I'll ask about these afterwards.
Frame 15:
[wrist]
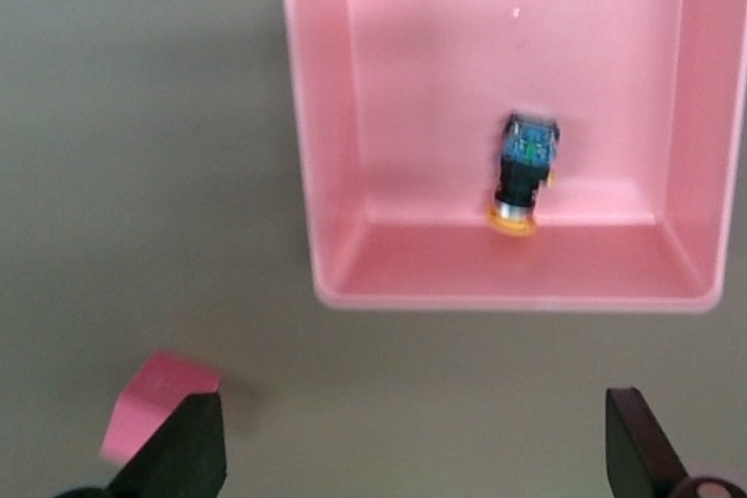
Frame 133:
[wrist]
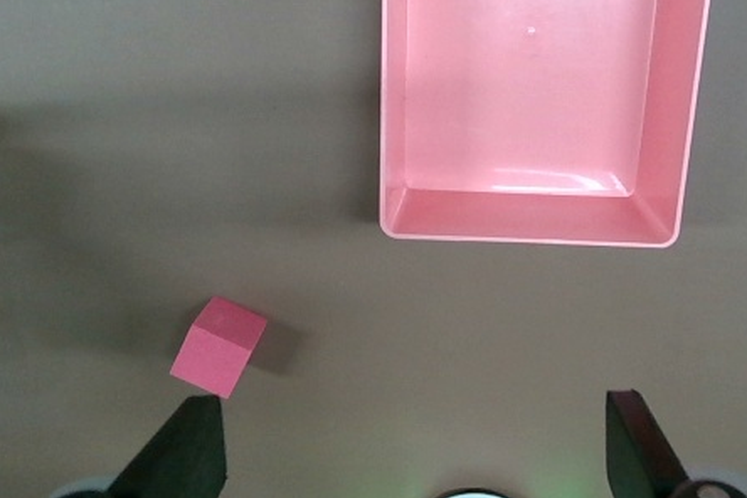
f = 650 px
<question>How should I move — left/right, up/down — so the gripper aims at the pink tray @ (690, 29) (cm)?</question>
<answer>19.3 cm right; 12.4 cm up</answer>
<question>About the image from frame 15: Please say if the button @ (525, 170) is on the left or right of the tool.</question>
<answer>right</answer>
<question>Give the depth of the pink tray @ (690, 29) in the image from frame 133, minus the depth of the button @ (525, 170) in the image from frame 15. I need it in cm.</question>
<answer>6.6 cm</answer>
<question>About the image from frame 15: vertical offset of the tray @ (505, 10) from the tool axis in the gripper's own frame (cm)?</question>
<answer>12.9 cm up</answer>
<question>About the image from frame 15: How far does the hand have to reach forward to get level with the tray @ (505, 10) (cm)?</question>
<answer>28.3 cm</answer>
